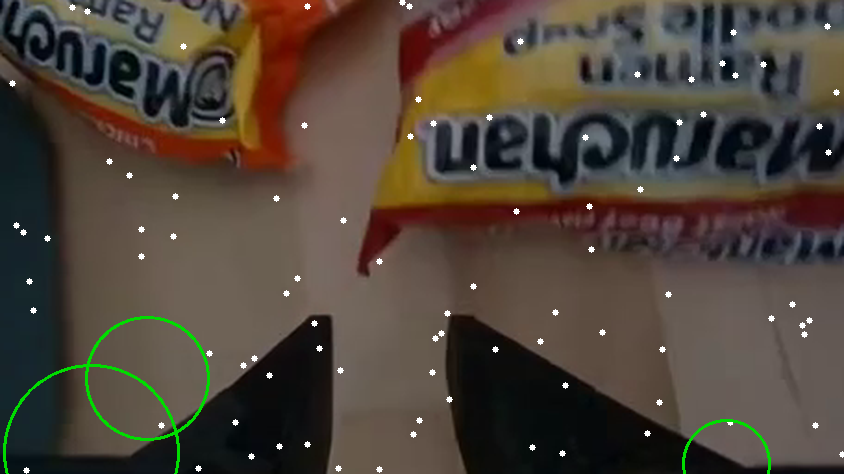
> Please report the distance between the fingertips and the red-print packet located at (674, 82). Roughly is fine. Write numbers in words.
three inches
